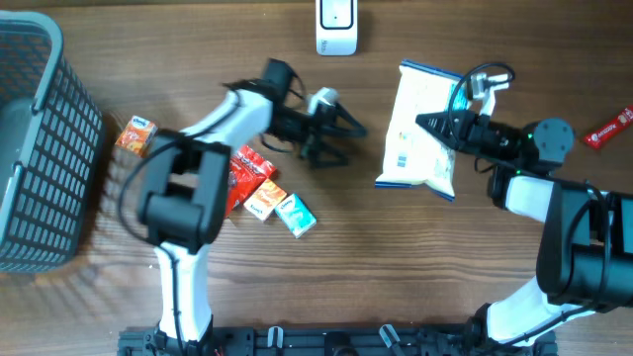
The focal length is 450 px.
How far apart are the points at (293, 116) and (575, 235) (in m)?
0.474
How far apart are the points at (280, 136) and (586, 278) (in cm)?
50.9
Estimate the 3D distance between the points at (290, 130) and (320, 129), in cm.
5.7
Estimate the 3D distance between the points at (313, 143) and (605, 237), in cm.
44.9
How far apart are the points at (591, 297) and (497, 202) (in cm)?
26.9
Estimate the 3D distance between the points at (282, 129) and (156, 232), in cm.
31.2
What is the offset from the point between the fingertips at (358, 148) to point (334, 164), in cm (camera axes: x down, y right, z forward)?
2.8, -4.2, 2.7
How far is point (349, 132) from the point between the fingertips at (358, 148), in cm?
6.6
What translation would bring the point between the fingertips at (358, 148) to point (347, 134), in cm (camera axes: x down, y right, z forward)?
-2.0, -2.4, -6.0
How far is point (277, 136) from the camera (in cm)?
80.3
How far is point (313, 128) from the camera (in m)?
0.758
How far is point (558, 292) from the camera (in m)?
0.475
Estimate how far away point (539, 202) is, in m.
0.597
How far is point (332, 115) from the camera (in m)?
0.757
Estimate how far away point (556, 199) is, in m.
0.502
